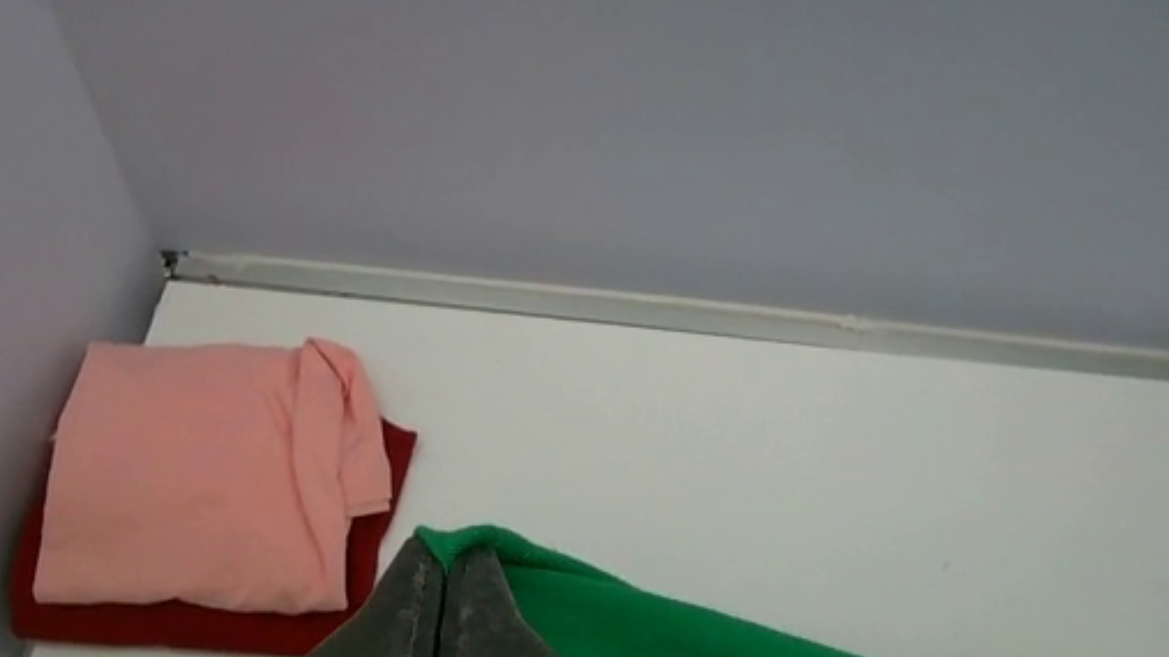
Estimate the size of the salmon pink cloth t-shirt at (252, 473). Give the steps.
Real size ≈ 23.1 cm
Opposite edges: (51, 466), (388, 479)
Size in pixels = √((388 - 51)² + (479 - 466)²) = 337 px
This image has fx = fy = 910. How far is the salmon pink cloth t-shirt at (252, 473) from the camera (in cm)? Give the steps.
Depth = focal length × real size / size in pixels = 910 × 23.1 / 337 = 62.4 cm
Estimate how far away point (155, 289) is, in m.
0.81
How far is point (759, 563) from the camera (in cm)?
65.9
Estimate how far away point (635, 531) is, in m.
0.67
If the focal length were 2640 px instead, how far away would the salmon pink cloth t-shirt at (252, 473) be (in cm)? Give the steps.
Depth = focal length × real size / size in pixels = 2640 × 23.1 / 337 = 181.0 cm
